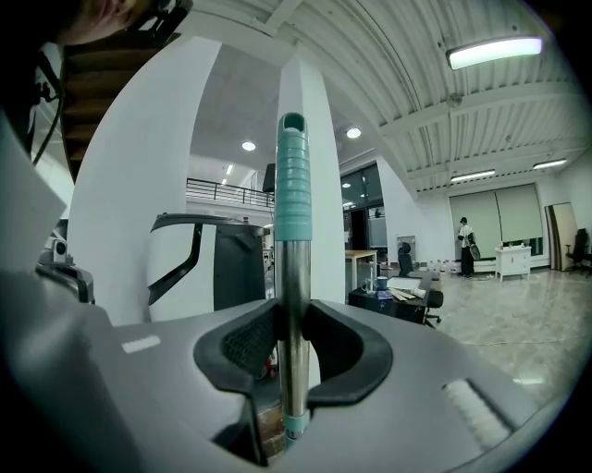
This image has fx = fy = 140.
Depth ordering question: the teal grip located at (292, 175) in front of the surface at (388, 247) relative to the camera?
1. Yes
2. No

1. Yes

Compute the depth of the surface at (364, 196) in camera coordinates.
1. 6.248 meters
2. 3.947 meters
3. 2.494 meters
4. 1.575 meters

1. 6.248 meters

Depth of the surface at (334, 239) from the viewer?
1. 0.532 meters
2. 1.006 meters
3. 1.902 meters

1. 0.532 meters

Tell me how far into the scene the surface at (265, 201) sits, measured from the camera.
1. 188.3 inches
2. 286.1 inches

2. 286.1 inches

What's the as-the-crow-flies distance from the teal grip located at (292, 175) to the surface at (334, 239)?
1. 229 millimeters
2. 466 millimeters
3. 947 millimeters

2. 466 millimeters

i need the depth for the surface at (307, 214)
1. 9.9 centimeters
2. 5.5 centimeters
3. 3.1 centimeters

1. 9.9 centimeters

